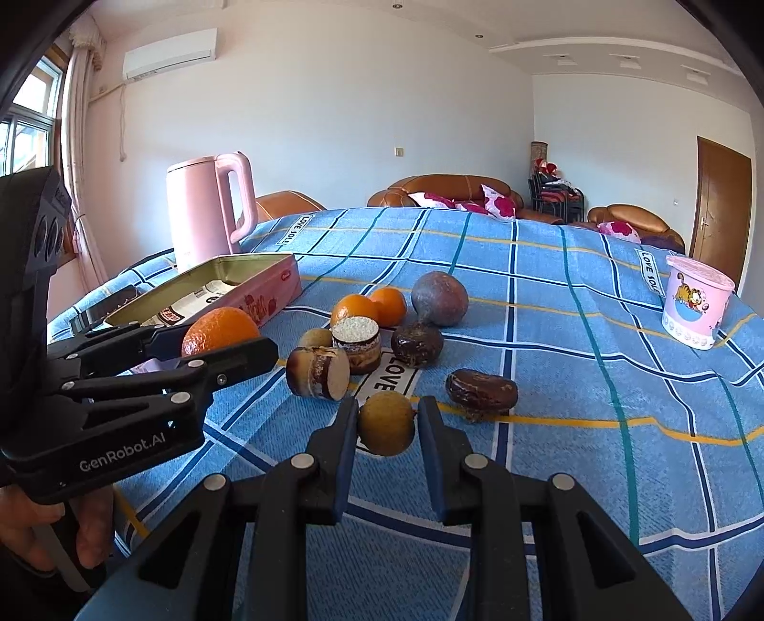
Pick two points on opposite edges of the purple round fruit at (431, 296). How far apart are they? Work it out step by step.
True span ≈ 4.8 cm
Edge pixels: (412, 291), (467, 305)
Span in the image = √((467 − 412)² + (305 − 291)²) = 57 px
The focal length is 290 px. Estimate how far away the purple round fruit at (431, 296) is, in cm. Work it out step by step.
Distance from the camera = focal length × true span / span in the image = 290 × 4.8 / 57 = 24.4 cm
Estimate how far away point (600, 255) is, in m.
0.328
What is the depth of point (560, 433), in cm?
13.7
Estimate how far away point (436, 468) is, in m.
0.075
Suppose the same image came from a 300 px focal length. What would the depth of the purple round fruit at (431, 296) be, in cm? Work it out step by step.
Distance from the camera = focal length × true span / span in the image = 300 × 4.8 / 57 = 25.3 cm
